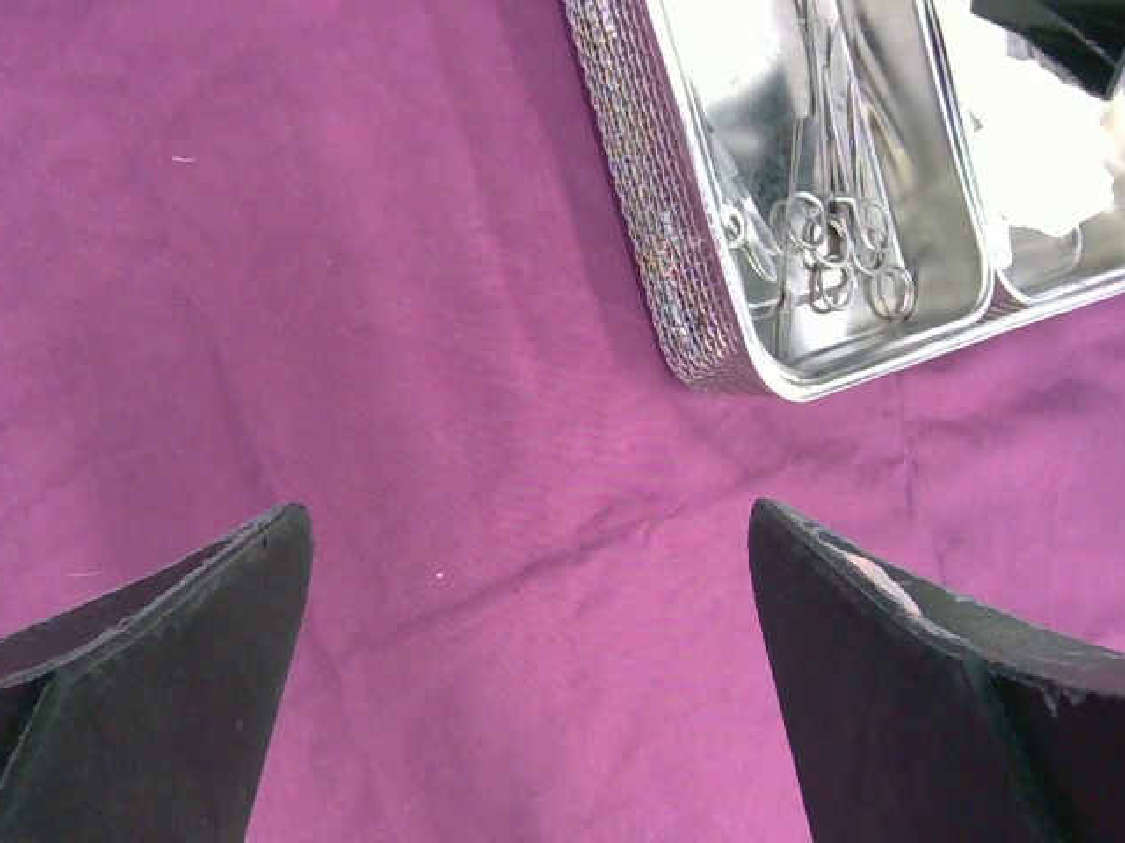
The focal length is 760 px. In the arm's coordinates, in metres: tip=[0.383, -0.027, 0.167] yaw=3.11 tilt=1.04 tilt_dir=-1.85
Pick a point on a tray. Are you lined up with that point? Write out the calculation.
Tray: pixel (693, 299)
Spot straight below the gripper: (380, 513)
Error right in the image ~ 0.117 m
Error up in the image ~ 0.084 m
Image right, in the arm's axes = (cos(yaw), sin(yaw)) = (cos(3.11), sin(3.11)) = (-1.000, 0.032)
Image up, in the arm's axes = (-sin(yaw), cos(yaw)) = (-0.032, -1.000)
Move = error right * image right + error up * image up = 0.117 * (-1.000, 0.032) + 0.084 * (-0.032, -1.000) = (-0.120, -0.080) m
Goal = tip + move = (0.383, -0.027) + (-0.120, -0.080) = (0.263, -0.107) m
Length of the move = sqrt((-0.120)**2 + (-0.080)**2) = 0.144 m
Lined up (within 0.02 m)? 0.144 >= 0.02, so no
